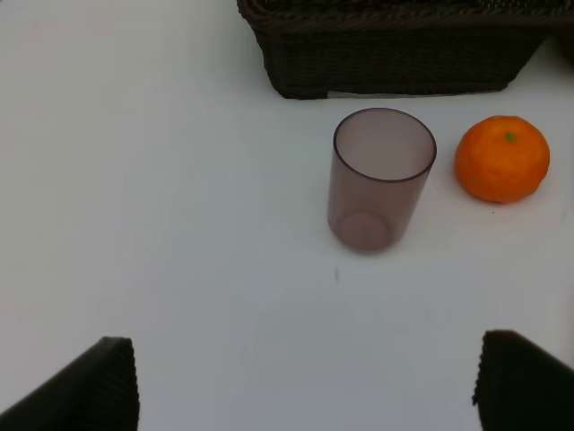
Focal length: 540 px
[request] From the viewpoint of this shot, is the cup located at 377,180 under 20cm away? Write 1 for yes and 0 for no.
[reply] 0
[request] Estimate how far the spot at pixel 210,344 lies from the cup located at 377,180 in the physical scene.
[reply] 16.5cm.
[request] What's the camera's distance to the spot at pixel 215,276?
[reply] 42.0cm.
[request] I need to know: is the spot at pixel 498,53 nearer the camera than the spot at pixel 443,395 is? Write 1 for yes and 0 for no.
[reply] 0
[request] Is the spot at pixel 210,344 in front of the spot at pixel 178,27, as seen from the camera? Write 1 for yes and 0 for no.
[reply] 1
[request] Which is nearer in depth, the spot at pixel 454,71 or the spot at pixel 84,347?
[reply] The spot at pixel 84,347.
[request] How far is the spot at pixel 498,53 from the spot at pixel 178,27?
[reply] 32.5cm.
